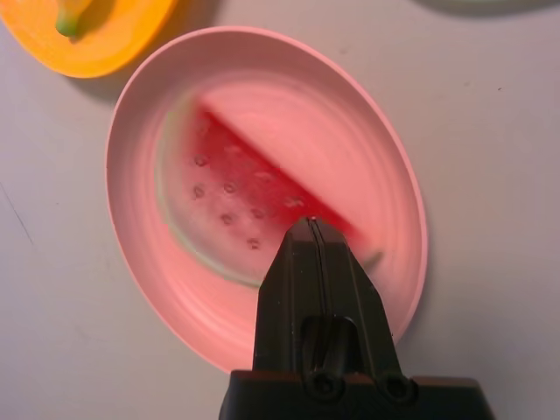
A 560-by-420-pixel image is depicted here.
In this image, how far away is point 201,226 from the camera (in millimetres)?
215

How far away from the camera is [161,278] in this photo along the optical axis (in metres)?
0.24

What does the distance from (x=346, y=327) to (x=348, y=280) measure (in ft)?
0.05

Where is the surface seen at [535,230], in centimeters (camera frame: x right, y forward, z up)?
(11.0, 14.6, -0.8)

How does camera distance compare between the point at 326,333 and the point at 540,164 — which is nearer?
the point at 326,333

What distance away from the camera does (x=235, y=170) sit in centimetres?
19.7

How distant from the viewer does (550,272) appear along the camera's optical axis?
14.8 cm

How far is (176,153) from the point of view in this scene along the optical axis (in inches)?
8.39

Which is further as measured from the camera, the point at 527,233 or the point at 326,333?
the point at 527,233

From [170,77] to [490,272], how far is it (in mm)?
194

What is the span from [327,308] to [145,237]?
0.611 ft

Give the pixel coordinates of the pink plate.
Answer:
(397,157)

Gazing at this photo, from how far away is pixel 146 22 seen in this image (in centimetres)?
19.2

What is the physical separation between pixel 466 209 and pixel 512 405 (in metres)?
0.10

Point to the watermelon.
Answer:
[270,193]

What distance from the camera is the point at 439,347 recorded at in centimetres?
18.4

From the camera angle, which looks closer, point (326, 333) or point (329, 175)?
point (326, 333)

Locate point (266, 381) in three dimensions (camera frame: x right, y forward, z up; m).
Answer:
(-0.002, 0.059, -0.029)

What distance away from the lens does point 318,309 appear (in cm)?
8.4
